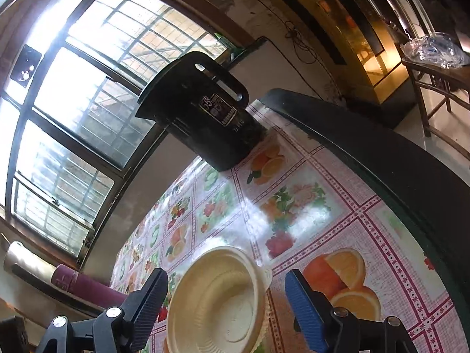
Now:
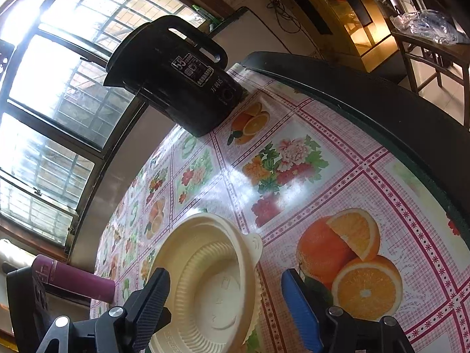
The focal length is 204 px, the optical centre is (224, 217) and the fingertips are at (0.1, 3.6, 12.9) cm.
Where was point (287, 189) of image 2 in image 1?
[295, 229]
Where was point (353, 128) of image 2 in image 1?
[354, 177]
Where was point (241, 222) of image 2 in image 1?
[256, 254]
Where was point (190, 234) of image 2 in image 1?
[212, 263]
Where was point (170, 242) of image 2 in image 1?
[194, 270]
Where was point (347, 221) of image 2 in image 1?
[341, 258]
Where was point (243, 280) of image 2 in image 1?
[256, 301]
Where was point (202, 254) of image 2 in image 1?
[221, 280]
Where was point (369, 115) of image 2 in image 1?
[368, 166]
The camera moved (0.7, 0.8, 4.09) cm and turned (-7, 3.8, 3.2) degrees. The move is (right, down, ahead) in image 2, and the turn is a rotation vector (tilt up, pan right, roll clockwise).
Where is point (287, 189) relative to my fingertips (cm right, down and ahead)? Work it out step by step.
In image 1: (295, 229)
Lens distortion: small
Without the rotation = (295, 229) rotated by (7, -3.8, -3.2) degrees = (280, 201)
Disparity in y = 201 - 189 = 12 px
Pixels from centre = 201 - 217 = -16 px
Depth = (focal length * move down - pixels from centre * move ahead) / disparity = (204 * 0.8 - (-16) * 4.09) / 12 = (163.2 - (-65.44)) / 12 = 228.64 / 12 = 19.1 cm
Right of the camera: about 6.1 cm
Down from the camera: about -2.8 cm
Offset = (right, down, depth) - fingertips = (6.1, -2.8, 19.1) - (0.1, 3.6, 12.9) = (6.0, -6.4, 6.2) cm
Between the fingers? no
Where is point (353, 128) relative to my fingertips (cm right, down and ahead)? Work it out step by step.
In image 1: (354, 177)
Lens distortion: too large to triangulate
Depth by eye: about 14.5 cm
Right of the camera: about 11.8 cm
Down from the camera: about -8.2 cm
Offset = (right, down, depth) - fingertips = (11.8, -8.2, 14.5) - (0.1, 3.6, 12.9) = (11.7, -11.8, 1.6) cm
Between the fingers? no
